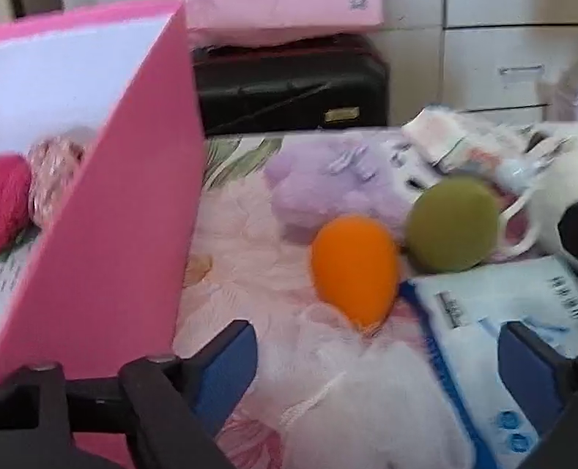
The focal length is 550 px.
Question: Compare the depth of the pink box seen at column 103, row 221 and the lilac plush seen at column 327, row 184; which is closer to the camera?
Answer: The pink box is in front.

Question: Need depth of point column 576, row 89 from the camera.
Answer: 1000 millimeters from the camera.

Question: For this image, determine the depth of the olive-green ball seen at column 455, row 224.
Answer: Approximately 227 millimeters.

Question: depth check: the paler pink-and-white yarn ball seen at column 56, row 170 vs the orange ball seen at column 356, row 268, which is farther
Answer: The paler pink-and-white yarn ball is the farther one.

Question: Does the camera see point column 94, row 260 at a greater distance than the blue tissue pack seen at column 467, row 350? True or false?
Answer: False

